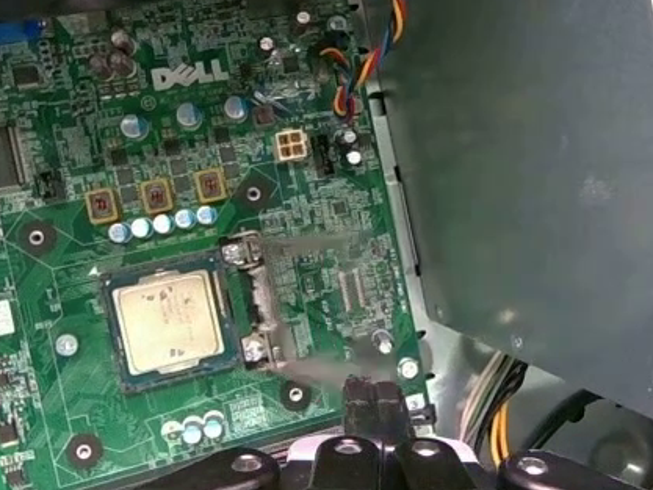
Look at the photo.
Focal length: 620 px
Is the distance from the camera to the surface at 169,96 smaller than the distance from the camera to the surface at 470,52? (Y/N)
N

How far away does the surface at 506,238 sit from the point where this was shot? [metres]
0.168 metres

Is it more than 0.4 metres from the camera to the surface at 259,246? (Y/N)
N

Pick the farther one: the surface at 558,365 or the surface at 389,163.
the surface at 389,163

